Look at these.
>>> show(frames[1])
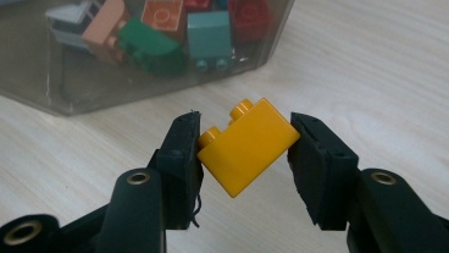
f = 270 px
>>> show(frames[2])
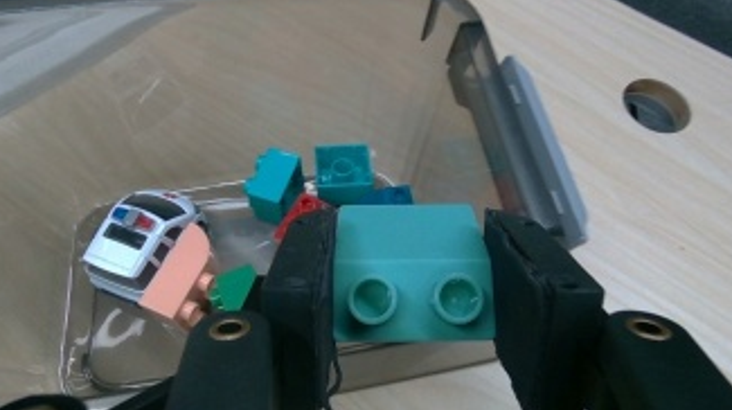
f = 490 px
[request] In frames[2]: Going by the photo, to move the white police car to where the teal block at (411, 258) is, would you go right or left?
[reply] right
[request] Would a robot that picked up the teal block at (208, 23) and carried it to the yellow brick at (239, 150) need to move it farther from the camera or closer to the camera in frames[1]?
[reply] closer
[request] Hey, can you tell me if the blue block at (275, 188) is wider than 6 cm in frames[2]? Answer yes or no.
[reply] no
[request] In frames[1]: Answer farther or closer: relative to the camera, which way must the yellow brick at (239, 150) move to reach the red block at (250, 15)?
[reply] farther
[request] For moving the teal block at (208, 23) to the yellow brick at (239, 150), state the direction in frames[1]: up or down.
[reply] down
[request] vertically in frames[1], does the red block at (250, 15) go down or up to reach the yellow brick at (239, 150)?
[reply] down
